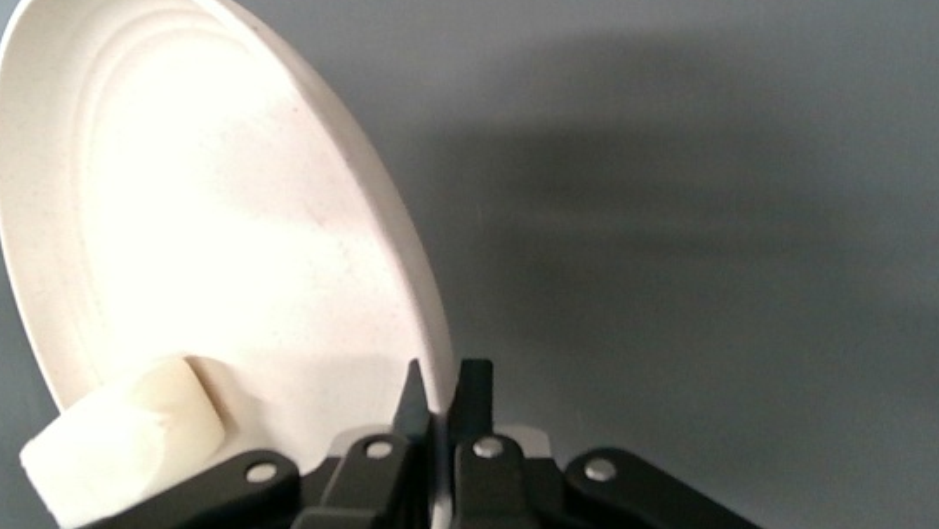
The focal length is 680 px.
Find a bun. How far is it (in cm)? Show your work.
Position in the image: (117, 442)
Opposite edges: (36, 486), (210, 399)
Span in the image = sqrt((210 - 36)^2 + (486 - 399)^2) = 195 px
Physical span: about 6.1 cm
Distance = focal length * physical span / span in the image = 680 * 6.1 / 195 = 21.3 cm
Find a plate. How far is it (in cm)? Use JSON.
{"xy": [200, 223], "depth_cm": 20.6}
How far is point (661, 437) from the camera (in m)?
0.307
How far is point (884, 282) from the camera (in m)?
0.246
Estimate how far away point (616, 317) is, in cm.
30.2
